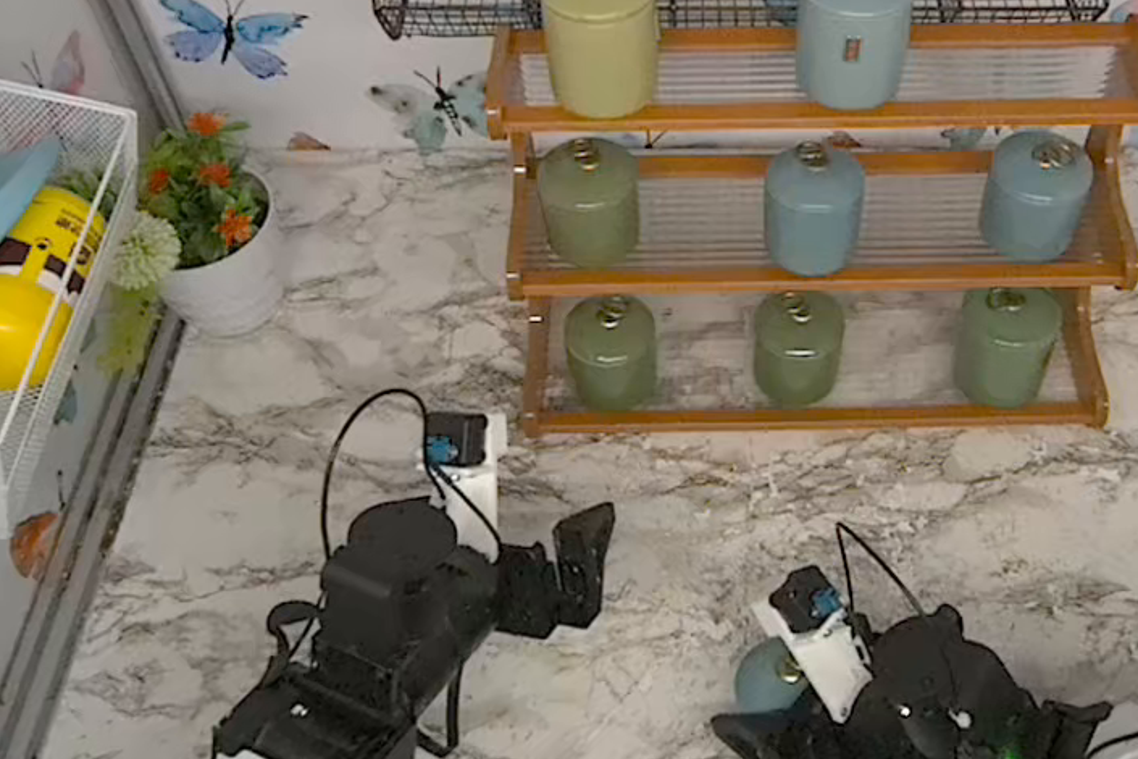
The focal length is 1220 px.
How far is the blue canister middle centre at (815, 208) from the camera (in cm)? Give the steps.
Actual size ~ 10.5 cm
Edge pixels: (815, 141), (815, 275)
Size in the image = 275 - 141 = 134 px
Depth = focal length * actual size / size in the image = 1220 * 10.5 / 134 = 95.6 cm
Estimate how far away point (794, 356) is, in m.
0.99
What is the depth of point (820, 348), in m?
1.00
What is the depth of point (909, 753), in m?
0.74
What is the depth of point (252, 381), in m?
1.09
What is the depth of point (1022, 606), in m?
0.94
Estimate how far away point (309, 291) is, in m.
1.14
